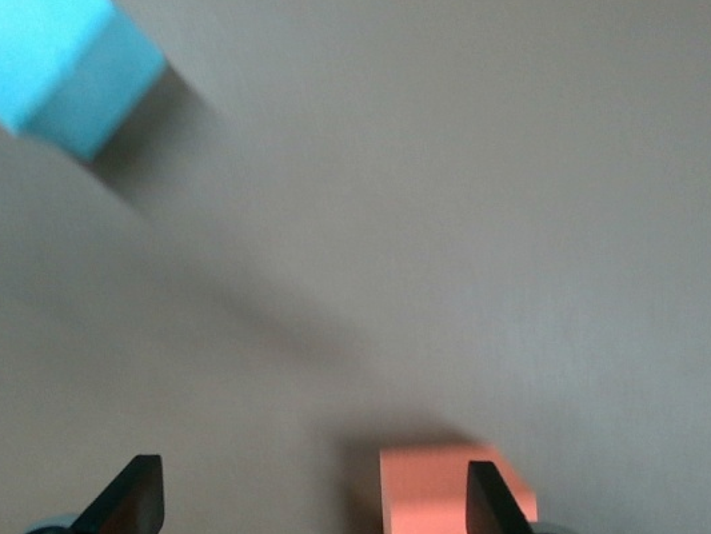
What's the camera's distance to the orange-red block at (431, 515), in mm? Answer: 198 millimetres
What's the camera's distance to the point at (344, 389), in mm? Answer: 255 millimetres
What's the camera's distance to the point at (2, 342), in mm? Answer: 250 millimetres
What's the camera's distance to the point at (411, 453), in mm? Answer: 257 millimetres
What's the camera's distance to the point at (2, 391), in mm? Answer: 251 millimetres
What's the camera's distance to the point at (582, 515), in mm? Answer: 260 millimetres
